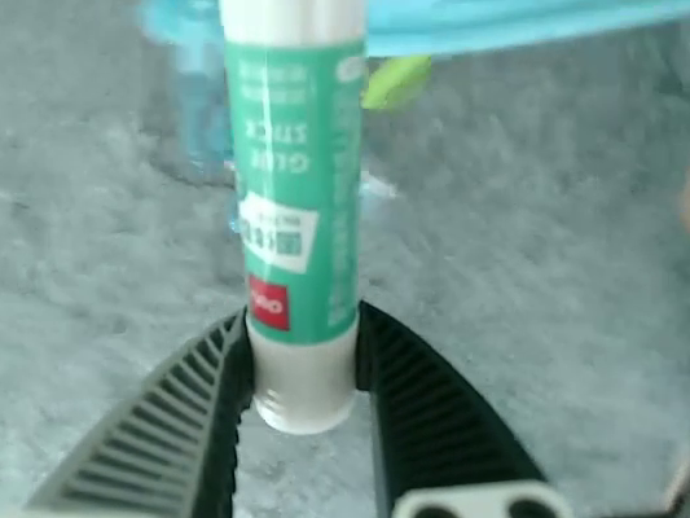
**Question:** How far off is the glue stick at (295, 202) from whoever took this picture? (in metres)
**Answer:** 0.092 m

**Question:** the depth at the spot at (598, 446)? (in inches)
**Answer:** 10.0 in

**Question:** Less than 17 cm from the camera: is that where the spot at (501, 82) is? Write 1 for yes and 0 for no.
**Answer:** 0

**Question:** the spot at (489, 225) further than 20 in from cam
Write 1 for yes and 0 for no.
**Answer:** 0

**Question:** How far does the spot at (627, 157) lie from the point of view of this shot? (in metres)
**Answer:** 0.240 m

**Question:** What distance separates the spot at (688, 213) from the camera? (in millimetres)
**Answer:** 239 mm

